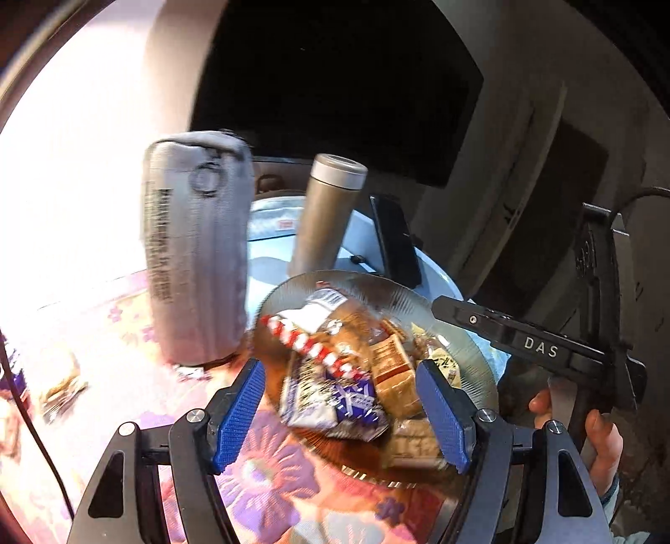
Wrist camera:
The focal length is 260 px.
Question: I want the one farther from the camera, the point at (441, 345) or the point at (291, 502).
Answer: the point at (441, 345)

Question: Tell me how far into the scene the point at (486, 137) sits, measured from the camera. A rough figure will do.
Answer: around 111 centimetres

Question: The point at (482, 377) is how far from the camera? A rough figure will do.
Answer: around 26 centimetres

